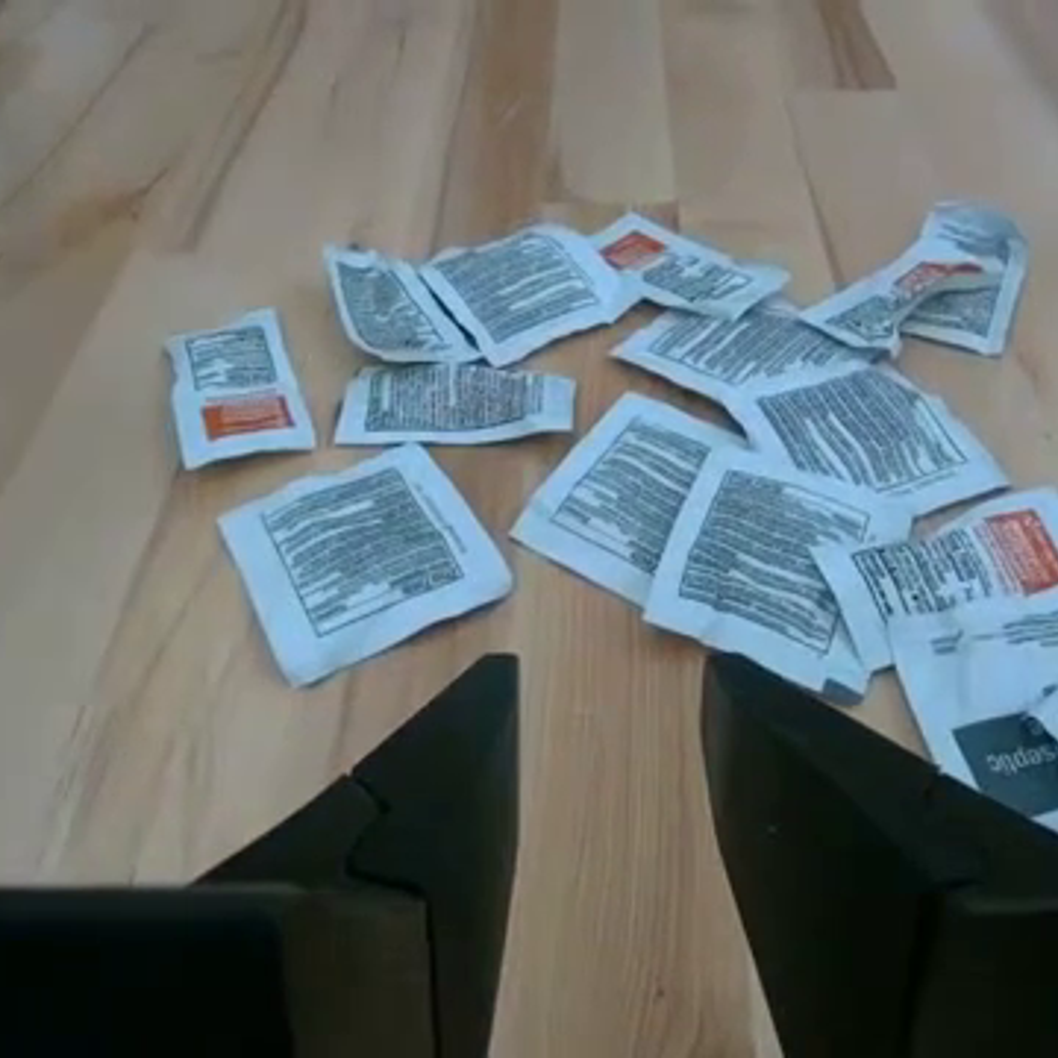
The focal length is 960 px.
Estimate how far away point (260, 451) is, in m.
0.239
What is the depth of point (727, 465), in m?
0.227
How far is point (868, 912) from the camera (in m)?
0.067
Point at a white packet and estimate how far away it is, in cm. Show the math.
Pixel: (362, 553)
Edges: (254, 604), (469, 508)
Span in pixels = √((469 − 254)² + (604 − 508)²) = 235 px
Real span ≈ 5.3 cm
Distance from the camera = focal length × real span ÷ span in pixels = 960 × 5.3 ÷ 235 = 21.7 cm
